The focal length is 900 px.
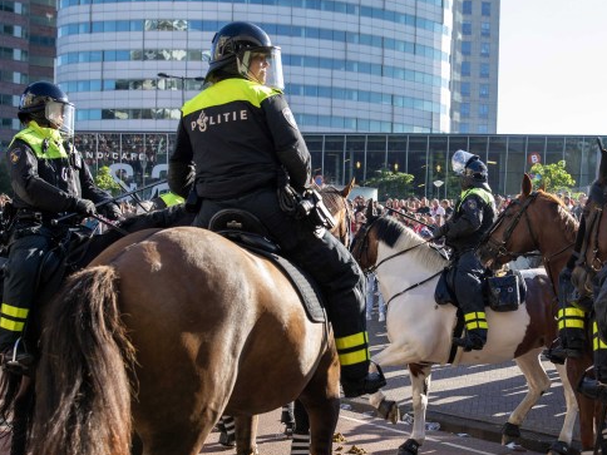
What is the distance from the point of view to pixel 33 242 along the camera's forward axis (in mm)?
5990

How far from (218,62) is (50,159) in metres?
1.97

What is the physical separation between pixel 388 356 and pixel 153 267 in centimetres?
528

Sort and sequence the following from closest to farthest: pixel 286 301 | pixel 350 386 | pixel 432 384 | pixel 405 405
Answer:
1. pixel 286 301
2. pixel 350 386
3. pixel 405 405
4. pixel 432 384

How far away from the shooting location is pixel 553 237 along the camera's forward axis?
8.15m

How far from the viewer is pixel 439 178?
6643cm

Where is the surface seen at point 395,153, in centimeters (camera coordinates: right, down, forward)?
(713, -568, 6929)

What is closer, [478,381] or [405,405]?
[405,405]

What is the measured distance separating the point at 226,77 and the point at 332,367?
5.76 ft

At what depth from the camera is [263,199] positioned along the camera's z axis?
16.3 ft

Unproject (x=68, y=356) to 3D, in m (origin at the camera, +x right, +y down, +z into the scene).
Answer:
(-0.92, 0.51, 3.60)

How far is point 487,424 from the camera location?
990 cm

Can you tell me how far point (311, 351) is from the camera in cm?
465

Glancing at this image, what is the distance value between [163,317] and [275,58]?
2.17 metres

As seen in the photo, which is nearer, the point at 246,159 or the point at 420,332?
the point at 246,159

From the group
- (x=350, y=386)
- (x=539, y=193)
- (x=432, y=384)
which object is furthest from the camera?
(x=432, y=384)

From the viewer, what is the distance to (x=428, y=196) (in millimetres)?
65413

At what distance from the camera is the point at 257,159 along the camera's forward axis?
4970mm

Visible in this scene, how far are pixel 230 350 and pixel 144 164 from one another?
53.7 metres

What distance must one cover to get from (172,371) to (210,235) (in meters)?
0.77

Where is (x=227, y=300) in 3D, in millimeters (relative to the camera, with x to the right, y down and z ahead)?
(-332, 322, 3988)

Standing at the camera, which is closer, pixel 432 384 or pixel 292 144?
pixel 292 144

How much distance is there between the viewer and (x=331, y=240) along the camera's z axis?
514 centimetres
